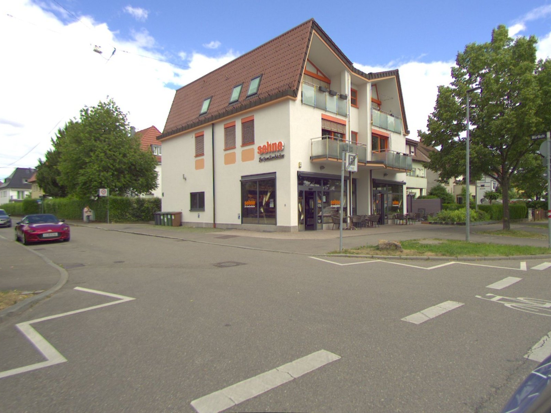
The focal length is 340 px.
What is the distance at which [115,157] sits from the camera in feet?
99.3

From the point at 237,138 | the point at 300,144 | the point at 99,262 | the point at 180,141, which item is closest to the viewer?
the point at 99,262

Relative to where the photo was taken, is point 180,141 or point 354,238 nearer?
point 354,238

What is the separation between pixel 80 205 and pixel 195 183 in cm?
1641

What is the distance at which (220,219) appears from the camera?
71.9 ft

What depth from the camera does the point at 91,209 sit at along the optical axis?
103 feet

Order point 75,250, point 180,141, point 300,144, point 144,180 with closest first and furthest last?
point 75,250 < point 300,144 < point 180,141 < point 144,180

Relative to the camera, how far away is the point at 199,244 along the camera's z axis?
13.9 m

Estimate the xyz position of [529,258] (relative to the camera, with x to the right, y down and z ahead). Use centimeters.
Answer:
(724, 142, 992)

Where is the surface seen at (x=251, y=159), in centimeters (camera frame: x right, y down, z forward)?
(-137, -263, 1963)

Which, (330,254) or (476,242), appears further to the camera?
(476,242)

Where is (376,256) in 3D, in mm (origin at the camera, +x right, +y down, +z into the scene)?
(2961, 1425, 10148)

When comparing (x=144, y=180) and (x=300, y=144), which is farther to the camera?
(x=144, y=180)

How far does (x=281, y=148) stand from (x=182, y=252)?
862 centimetres

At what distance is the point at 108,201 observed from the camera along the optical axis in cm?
2875

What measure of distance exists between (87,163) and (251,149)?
1757 cm

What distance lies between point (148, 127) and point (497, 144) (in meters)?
37.9

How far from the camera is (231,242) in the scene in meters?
14.0

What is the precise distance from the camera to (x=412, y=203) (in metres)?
26.9

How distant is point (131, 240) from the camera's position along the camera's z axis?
50.0 feet

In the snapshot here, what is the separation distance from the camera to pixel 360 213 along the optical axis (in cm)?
2326

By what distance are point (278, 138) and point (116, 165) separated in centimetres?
1826

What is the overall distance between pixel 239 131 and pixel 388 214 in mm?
12082
